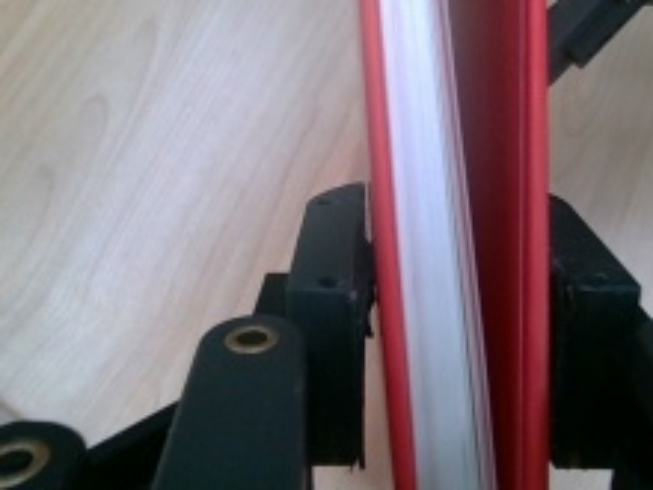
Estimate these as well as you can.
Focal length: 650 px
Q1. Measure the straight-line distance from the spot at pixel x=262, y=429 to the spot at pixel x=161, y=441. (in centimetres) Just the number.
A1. 1.8

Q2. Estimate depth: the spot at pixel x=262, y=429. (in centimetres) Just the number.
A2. 6.1

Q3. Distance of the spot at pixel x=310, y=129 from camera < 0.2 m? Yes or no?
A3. No.

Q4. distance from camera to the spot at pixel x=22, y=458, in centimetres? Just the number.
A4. 6.3

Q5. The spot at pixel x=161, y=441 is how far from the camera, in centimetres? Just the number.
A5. 7.3

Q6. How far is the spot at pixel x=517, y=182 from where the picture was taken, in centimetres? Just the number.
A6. 7.9

